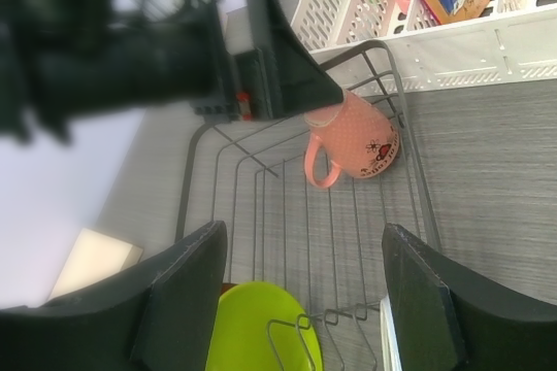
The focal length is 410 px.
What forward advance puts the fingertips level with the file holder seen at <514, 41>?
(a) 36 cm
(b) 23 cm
(b)

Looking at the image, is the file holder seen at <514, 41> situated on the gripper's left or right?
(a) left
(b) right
(b)

